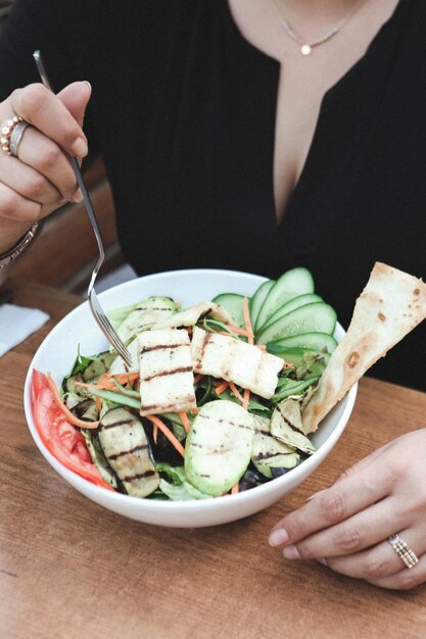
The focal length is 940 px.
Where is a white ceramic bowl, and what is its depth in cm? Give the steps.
Pixel: (95, 343)
Edges: (83, 303), (267, 505)
Size in the image = √((267 - 83)² + (505 - 303)²) = 273 px
True size ≈ 18.0 cm
Distance from the camera = focal length · true size / size in the image = 940 · 18.0 / 273 = 62.0 cm
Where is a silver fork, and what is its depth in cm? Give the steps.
Pixel: (100, 244)
Edges: (39, 51), (128, 363)
Size in the image = √((128 - 39)² + (363 - 51)²) = 324 px
True size ≈ 20.8 cm
Distance from the camera = focal length · true size / size in the image = 940 · 20.8 / 324 = 60.3 cm
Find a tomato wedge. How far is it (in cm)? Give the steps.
Pixel: (61, 433)
Edges: (33, 371), (108, 489)
Size in the image = √((108 - 33)² + (489 - 371)²) = 140 px
True size ≈ 8.3 cm
Distance from the camera = focal length · true size / size in the image = 940 · 8.3 / 140 = 55.7 cm
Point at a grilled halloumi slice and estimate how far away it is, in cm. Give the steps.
Pixel: (235, 361)
Edges: (191, 343), (277, 380)
Size in the image = √((277 - 191)² + (380 - 343)²) = 94 px
True size ≈ 5.7 cm
Distance from the camera = focal length · true size / size in the image = 940 · 5.7 / 94 = 57.0 cm
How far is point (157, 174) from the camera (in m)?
0.79
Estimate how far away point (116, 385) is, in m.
0.56
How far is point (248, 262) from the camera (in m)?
0.77
